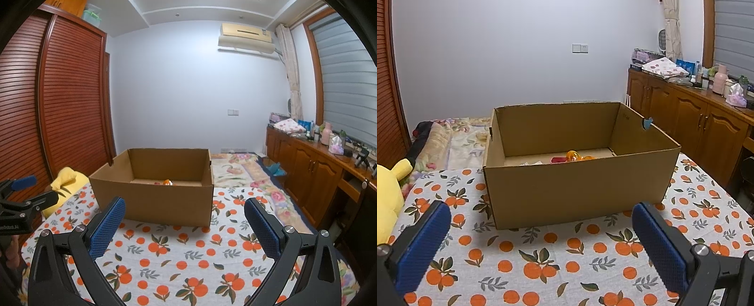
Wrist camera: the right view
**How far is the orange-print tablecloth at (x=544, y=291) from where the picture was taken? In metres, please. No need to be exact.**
0.23 metres.

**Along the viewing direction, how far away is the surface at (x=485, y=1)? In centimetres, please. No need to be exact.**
154 centimetres.

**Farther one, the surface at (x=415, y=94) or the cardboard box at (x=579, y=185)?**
The surface at (x=415, y=94).

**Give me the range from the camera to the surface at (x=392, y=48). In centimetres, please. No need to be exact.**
80 centimetres.

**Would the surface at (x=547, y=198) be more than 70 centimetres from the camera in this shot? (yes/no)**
No.

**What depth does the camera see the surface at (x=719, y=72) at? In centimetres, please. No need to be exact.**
135 centimetres.

